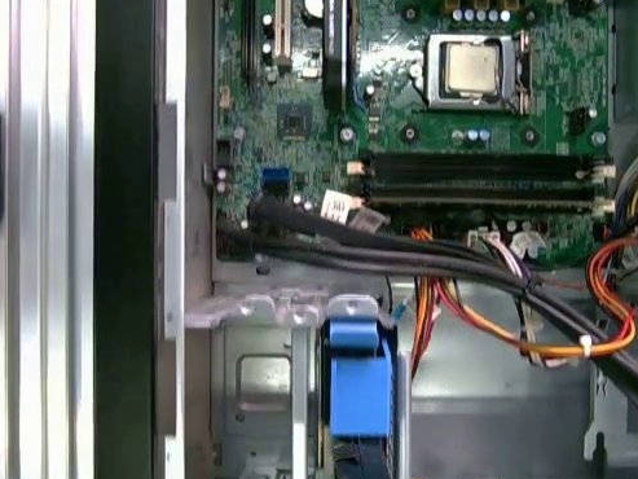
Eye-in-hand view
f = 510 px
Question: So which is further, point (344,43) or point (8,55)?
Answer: point (8,55)

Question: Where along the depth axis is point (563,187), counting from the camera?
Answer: approx. 12.1 inches

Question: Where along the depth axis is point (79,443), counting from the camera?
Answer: approx. 12.9 inches

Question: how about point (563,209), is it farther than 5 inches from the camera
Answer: yes

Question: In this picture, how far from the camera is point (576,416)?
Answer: approx. 12.8 inches

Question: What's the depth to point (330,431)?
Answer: approx. 6.8 inches

